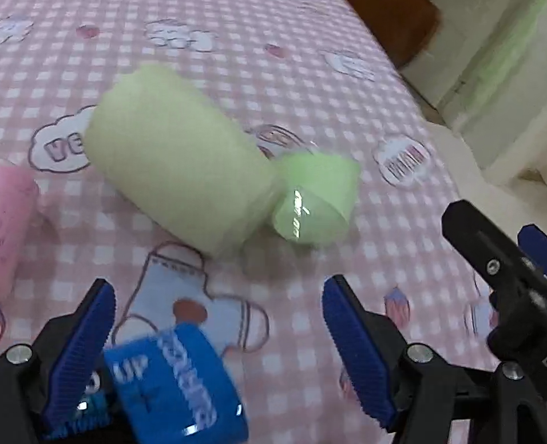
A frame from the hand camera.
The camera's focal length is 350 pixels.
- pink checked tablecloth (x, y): (157, 38)
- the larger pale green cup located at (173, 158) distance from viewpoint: 16.9 cm.
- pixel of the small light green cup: (314, 202)
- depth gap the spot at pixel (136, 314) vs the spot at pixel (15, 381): 12.9 cm.
